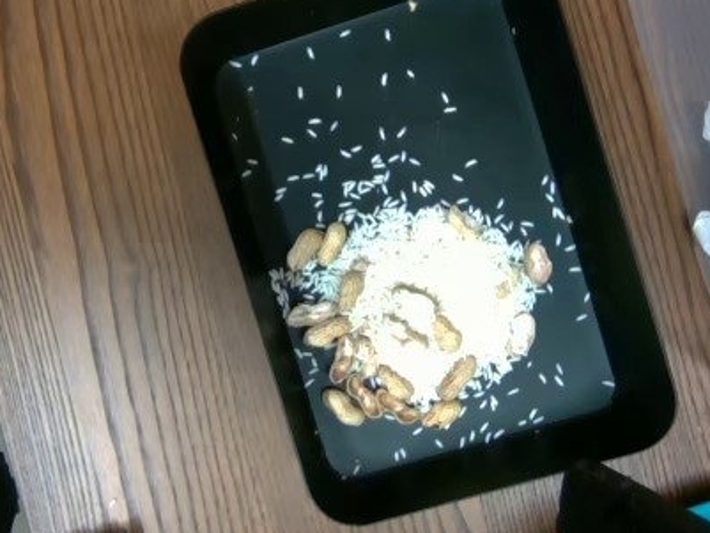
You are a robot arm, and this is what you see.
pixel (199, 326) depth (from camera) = 32.5 centimeters
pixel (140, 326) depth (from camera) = 32.3 centimeters
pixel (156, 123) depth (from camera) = 32.2 centimeters
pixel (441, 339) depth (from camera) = 31.5 centimeters
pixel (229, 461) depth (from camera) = 32.7 centimeters
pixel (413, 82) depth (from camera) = 32.7 centimeters
